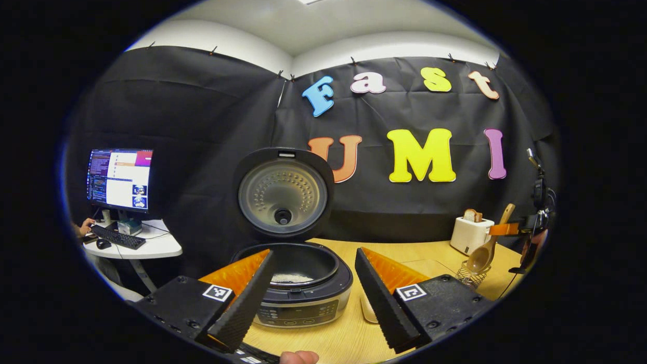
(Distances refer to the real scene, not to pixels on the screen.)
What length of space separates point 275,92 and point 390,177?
108.7cm

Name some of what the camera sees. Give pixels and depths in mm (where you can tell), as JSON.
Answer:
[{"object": "wooden spoon", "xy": [480, 255]}, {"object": "wire chopstick holder", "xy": [470, 276]}, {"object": "monitor", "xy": [119, 177]}, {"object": "rice cooker", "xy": [299, 297], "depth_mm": 156}]

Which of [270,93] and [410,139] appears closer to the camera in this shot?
[410,139]

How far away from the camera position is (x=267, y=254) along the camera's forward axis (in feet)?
0.437

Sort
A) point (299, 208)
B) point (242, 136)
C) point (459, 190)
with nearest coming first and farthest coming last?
point (299, 208), point (459, 190), point (242, 136)

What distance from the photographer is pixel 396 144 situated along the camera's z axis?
2.335 ft

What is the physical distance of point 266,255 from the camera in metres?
0.130

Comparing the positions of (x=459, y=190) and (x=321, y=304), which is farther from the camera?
(x=459, y=190)

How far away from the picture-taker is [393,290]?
0.230 ft

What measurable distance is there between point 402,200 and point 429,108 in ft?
1.769

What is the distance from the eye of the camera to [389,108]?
732mm

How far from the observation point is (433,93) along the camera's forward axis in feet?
1.966

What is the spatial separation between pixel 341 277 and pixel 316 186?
0.679 feet

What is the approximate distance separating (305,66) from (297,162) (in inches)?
59.44

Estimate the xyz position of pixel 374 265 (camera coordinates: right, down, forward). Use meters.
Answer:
(0.040, 0.073, 0.108)

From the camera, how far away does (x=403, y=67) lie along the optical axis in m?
0.673

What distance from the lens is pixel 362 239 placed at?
0.783 m

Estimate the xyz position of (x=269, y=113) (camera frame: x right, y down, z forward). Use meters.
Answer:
(-0.390, -0.568, 1.054)
